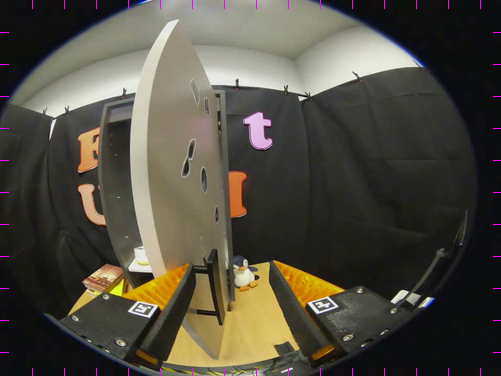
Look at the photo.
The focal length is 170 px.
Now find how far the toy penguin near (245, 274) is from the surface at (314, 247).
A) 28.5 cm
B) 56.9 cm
B) 56.9 cm
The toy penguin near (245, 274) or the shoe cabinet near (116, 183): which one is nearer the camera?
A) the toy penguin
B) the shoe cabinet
B) the shoe cabinet
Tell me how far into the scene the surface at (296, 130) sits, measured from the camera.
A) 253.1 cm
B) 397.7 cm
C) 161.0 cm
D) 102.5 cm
D) 102.5 cm
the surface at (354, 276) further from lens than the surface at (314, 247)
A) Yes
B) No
B) No
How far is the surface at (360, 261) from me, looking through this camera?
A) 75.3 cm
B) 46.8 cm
A) 75.3 cm
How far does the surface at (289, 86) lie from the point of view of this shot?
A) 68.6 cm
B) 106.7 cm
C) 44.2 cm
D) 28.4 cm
B) 106.7 cm
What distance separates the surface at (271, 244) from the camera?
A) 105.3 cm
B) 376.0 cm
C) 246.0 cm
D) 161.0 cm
A) 105.3 cm
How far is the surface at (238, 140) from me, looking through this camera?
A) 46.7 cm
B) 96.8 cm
B) 96.8 cm
